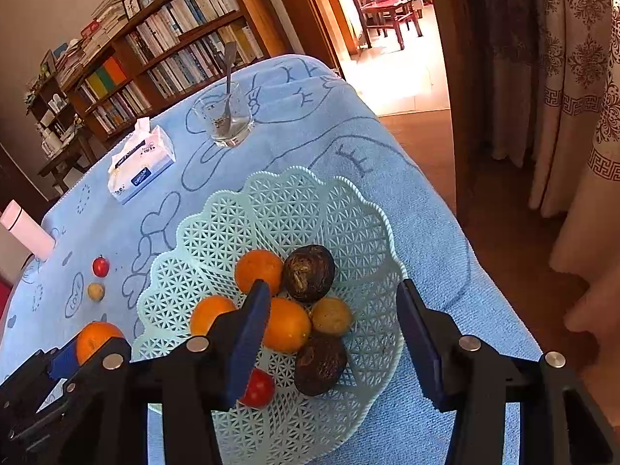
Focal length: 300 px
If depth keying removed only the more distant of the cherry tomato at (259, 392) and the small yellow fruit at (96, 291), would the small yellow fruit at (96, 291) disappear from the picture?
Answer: yes
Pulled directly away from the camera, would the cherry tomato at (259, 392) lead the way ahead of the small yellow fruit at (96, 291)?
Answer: no
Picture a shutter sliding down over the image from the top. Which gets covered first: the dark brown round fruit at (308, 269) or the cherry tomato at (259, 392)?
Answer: the dark brown round fruit
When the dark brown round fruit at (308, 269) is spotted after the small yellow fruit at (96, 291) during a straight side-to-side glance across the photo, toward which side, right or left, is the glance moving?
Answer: right
